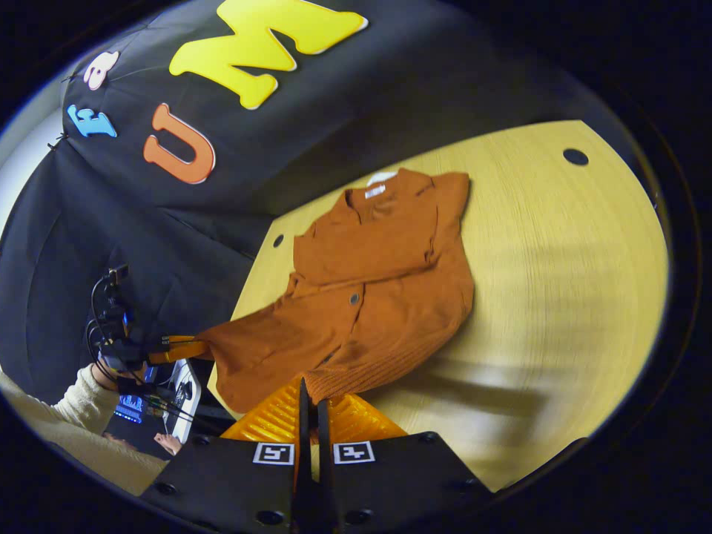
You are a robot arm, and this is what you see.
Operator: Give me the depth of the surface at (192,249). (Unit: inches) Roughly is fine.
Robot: 35in
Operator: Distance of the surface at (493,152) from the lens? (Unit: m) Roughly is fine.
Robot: 0.37m
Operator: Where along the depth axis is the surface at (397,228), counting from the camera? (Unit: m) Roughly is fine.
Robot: 0.43m
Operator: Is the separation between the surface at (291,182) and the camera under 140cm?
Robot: Yep
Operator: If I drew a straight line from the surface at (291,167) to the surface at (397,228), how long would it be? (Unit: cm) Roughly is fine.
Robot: 35cm
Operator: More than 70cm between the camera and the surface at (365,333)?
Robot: Nope
